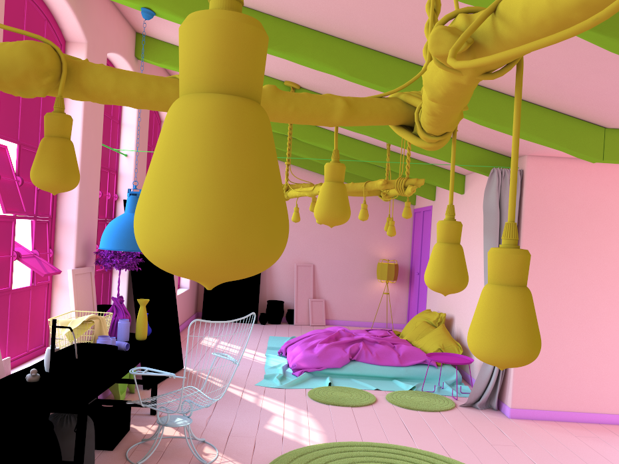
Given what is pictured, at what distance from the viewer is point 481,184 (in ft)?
26.7

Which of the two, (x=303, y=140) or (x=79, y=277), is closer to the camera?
(x=79, y=277)

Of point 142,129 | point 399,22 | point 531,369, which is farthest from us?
point 142,129

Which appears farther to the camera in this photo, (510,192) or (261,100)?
(261,100)

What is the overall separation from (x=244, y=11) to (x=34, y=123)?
1.95 m

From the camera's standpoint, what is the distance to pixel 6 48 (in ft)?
4.09

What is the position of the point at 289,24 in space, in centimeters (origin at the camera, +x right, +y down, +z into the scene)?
(-17, -170, 484)

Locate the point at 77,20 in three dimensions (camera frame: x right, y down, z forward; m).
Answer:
(-2.00, -1.82, 5.08)

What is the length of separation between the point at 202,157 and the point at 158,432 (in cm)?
492

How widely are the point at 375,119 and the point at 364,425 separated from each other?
16.4 feet

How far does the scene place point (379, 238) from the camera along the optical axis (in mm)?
12608

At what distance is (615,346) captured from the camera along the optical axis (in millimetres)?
6623

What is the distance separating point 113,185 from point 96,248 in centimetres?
92

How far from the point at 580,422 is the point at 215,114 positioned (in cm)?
729

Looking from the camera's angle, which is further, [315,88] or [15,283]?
[15,283]

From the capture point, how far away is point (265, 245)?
1.18ft

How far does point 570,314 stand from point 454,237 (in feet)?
19.4

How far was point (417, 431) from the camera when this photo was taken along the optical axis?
5.92 m

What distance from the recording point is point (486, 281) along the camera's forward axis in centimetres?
674

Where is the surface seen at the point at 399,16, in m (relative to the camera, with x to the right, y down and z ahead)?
(0.61, -1.47, 4.06)

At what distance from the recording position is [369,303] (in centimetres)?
1260

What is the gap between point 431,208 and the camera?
1098cm

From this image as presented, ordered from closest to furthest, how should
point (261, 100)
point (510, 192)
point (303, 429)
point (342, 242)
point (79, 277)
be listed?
point (510, 192) → point (261, 100) → point (79, 277) → point (303, 429) → point (342, 242)
